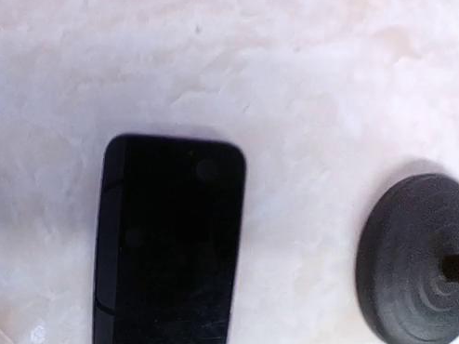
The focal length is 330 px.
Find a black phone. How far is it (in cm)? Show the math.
Position in the image: (173, 191)
Edges: (95, 266), (233, 279)
Apparent size = √((233 − 95)² + (279 − 266)²) = 139 px
Actual size ≈ 6.9 cm
Depth = focal length × actual size / apparent size = 330 × 6.9 / 139 = 16.4 cm
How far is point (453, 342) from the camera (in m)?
0.170
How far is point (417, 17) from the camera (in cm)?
17.0
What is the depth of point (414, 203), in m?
0.157
